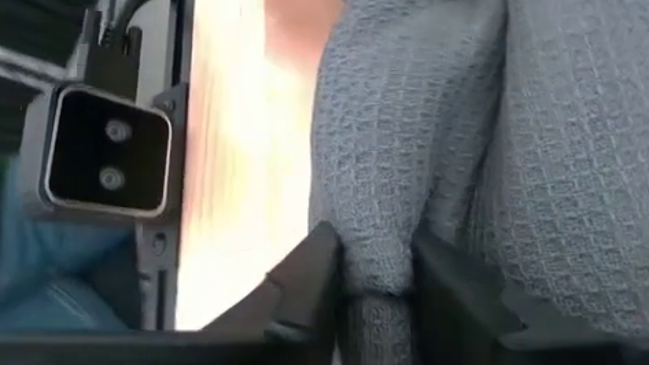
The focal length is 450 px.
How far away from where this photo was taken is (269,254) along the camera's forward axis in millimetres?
153

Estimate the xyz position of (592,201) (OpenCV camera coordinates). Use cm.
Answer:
(5.9, 0.4, 9.7)

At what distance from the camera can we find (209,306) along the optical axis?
167mm

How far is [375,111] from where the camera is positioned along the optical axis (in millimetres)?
106

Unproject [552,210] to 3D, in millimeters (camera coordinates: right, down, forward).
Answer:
(52, 6, 100)

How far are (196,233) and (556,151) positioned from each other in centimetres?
13.0

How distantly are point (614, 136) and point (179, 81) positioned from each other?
0.174 m

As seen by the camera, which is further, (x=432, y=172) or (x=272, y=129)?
(x=272, y=129)

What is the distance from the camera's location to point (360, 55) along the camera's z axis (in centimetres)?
11.2

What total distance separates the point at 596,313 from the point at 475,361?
0.147 ft

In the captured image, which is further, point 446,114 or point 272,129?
point 272,129

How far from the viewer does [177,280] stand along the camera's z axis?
0.180 metres

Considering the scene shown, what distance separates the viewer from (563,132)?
0.335 feet

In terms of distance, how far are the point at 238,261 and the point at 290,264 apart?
8.5 cm

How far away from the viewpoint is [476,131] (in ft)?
0.371

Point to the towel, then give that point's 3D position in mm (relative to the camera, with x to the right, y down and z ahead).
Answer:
(604, 118), at (63, -14, 99)

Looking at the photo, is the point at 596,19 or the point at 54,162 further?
the point at 54,162

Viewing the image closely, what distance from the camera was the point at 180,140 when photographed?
188mm
